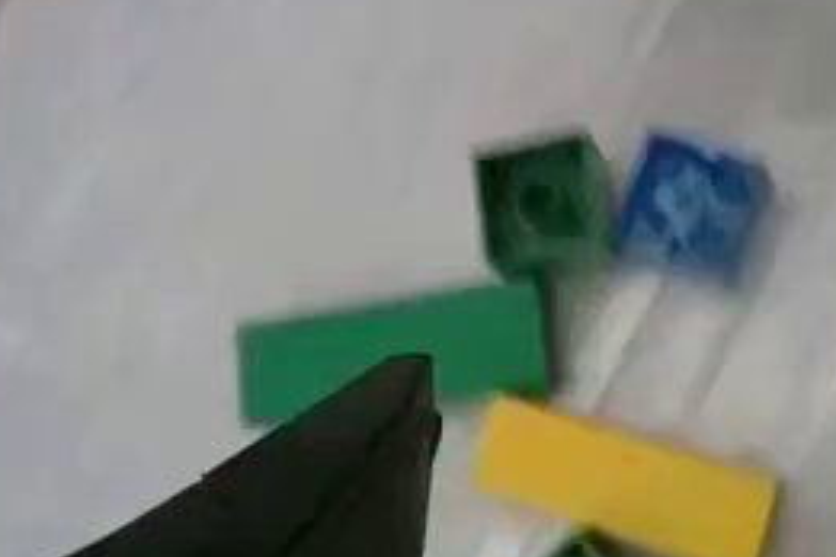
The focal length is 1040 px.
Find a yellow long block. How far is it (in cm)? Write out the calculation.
Pixel: (622, 491)
Edges: (476, 444), (769, 528)
Size in the image = sqrt((769 - 476)^2 + (528 - 444)^2) = 305 px
Real size: about 7.6 cm
Distance from the camera = focal length * real size / size in the image = 1040 * 7.6 / 305 = 25.9 cm
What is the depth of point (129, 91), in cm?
35.1
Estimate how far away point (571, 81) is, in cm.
30.5
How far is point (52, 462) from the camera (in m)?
0.329
